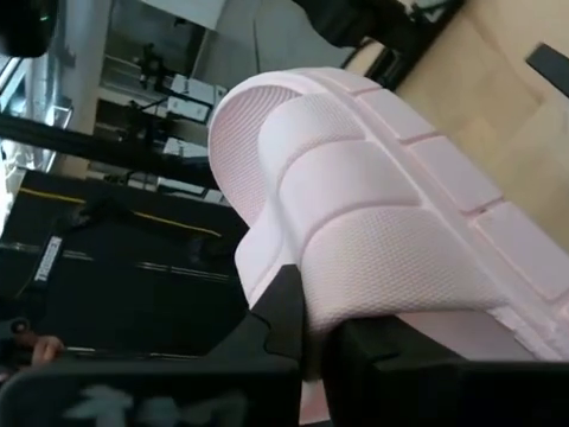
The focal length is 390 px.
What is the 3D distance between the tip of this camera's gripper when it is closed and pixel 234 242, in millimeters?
847

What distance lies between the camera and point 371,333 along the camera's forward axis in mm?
67

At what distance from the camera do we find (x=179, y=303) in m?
2.608

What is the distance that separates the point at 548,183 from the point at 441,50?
26.5 centimetres

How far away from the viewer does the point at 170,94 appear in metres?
4.834

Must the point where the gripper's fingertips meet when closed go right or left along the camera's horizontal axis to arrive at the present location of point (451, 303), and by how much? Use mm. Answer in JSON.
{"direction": "right", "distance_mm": 29}

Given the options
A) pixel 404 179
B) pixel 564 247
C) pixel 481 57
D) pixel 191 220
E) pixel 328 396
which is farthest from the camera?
pixel 191 220

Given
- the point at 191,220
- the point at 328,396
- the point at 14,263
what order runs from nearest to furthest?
the point at 328,396 < the point at 14,263 < the point at 191,220

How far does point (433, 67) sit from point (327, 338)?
55.7 cm

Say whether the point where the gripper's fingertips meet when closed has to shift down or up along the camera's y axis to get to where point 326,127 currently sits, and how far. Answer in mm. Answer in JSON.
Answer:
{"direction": "up", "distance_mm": 46}

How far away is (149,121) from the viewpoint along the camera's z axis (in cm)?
479.9

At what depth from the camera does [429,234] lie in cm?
9.3

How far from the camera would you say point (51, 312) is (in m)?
2.253

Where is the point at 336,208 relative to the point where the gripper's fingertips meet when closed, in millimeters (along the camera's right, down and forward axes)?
(7, -21, -11)

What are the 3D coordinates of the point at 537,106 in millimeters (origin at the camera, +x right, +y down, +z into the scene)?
(249, -106, 387)

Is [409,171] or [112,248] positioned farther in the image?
[112,248]

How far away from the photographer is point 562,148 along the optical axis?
35.8cm

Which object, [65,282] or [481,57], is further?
[65,282]

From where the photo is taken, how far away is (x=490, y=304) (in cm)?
8.5

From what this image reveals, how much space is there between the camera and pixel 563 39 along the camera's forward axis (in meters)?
0.378

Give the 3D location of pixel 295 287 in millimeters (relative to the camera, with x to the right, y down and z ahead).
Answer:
(2, 17, 89)

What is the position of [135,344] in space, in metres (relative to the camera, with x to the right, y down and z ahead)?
(-0.936, 0.823, 2.355)

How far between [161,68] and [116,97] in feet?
2.199

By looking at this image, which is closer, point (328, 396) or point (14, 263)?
point (328, 396)

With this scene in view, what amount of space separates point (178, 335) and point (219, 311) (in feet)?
1.108

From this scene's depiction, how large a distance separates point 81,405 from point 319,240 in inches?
2.65

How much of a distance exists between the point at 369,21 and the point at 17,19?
41.8cm
